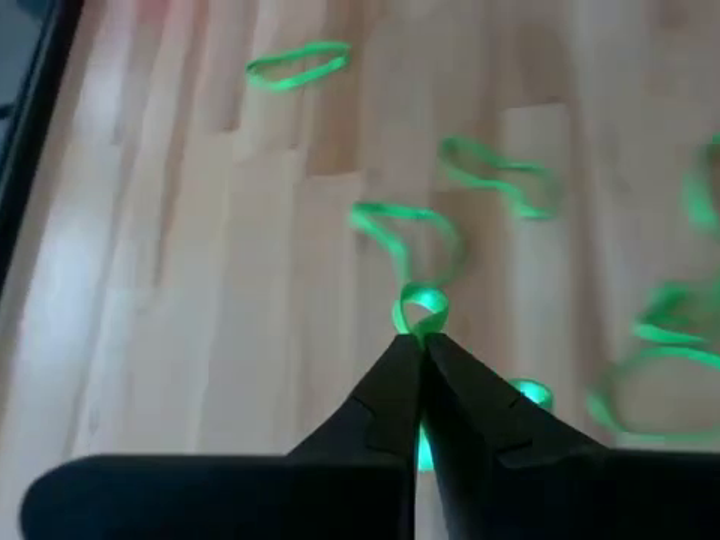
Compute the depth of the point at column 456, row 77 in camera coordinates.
11.9 inches
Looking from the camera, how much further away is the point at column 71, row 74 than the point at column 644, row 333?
8.0 inches
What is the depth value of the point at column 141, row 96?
15.2 inches
